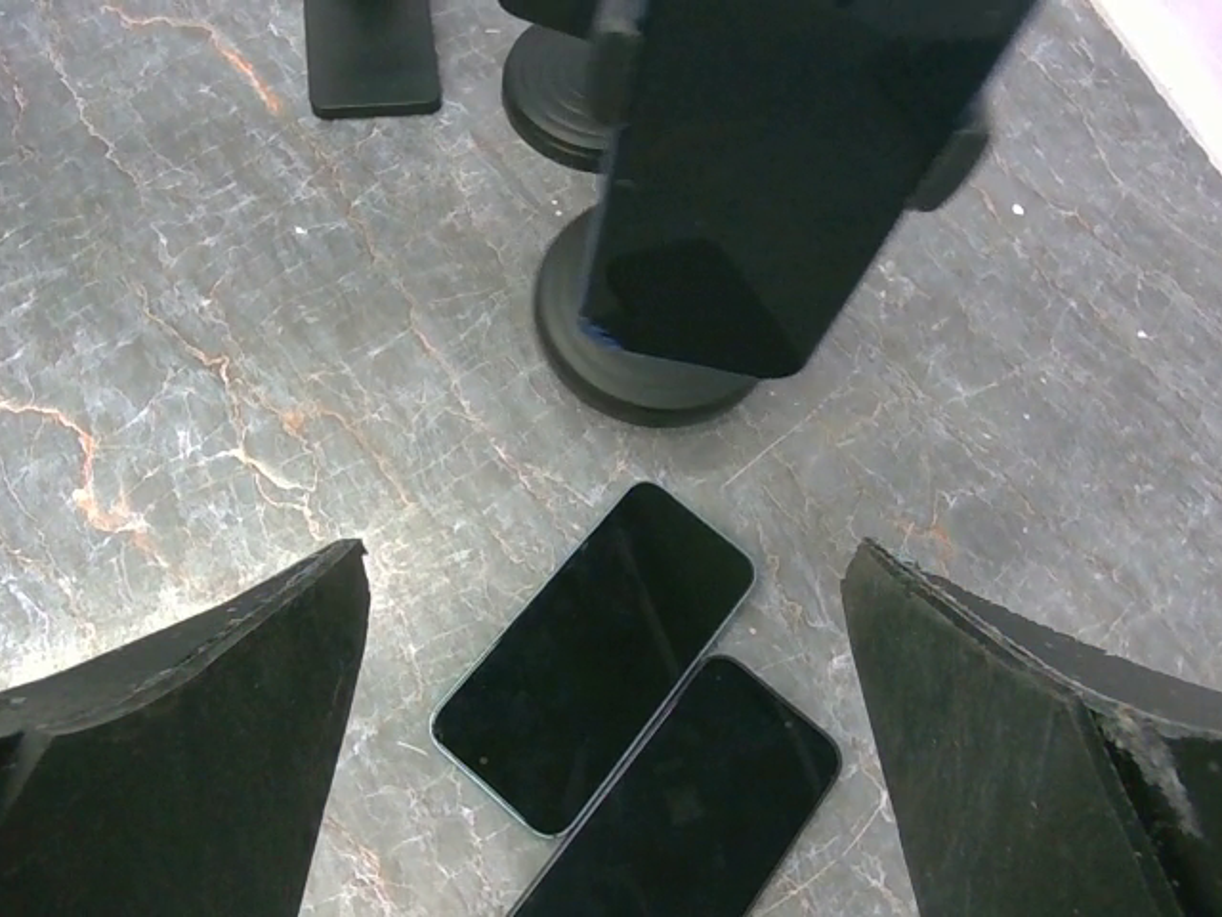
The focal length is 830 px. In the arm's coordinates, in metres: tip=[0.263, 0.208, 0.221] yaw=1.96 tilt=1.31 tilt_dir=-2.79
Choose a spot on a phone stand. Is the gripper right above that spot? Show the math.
Phone stand: at (560, 128)
Where the gripper would land: (541, 703)
Offset right in the picture ~ 0.000 m
Offset up in the picture ~ 0.297 m
Picture right, in the arm's axes = (cos(yaw), sin(yaw)) = (cos(1.96), sin(1.96)) = (-0.379, 0.925)
Picture up, in the arm's axes = (-sin(yaw), cos(yaw)) = (-0.925, -0.379)
Move = offset right * picture right + offset up * picture up = 0.000 * (-0.379, 0.925) + 0.297 * (-0.925, -0.379) = (-0.275, -0.113) m
Target = tip + move = (0.263, 0.208) + (-0.275, -0.113) = (-0.012, 0.095) m
Length of the move = sqrt((-0.275)**2 + (-0.113)**2) = 0.297 m
Lined up (within 0.02 m)? 0.297 >= 0.02, so no
